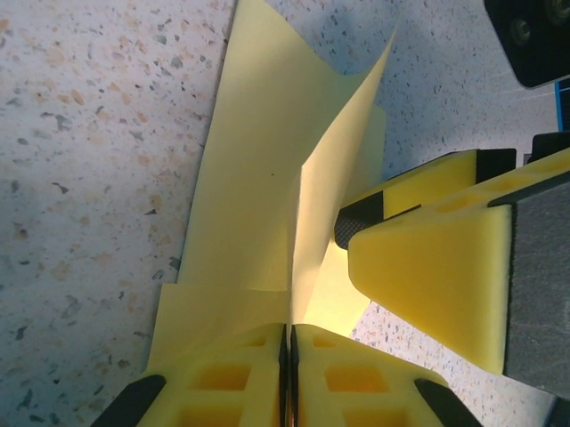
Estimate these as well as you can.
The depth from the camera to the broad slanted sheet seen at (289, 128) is 5 inches.
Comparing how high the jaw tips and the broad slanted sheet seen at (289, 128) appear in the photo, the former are lower.
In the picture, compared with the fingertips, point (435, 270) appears higher.
